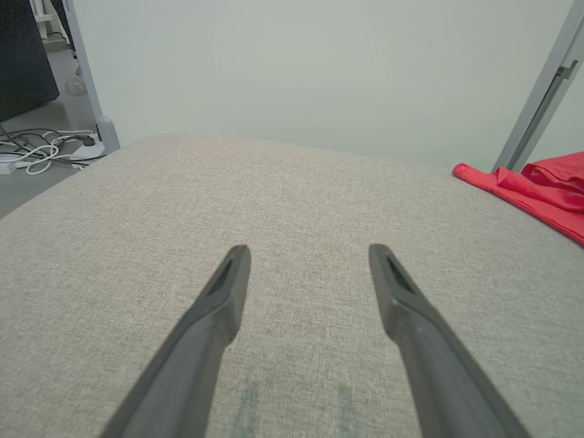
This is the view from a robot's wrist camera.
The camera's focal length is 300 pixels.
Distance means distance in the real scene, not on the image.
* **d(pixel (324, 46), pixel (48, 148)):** 1.121 meters
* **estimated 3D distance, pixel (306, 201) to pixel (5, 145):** 1.450 meters
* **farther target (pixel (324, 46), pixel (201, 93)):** pixel (201, 93)
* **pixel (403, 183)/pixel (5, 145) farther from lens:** pixel (5, 145)
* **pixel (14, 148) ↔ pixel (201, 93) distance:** 0.942 meters
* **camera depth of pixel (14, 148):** 1.160 meters
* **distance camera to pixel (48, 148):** 1.155 meters
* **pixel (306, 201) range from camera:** 0.292 meters
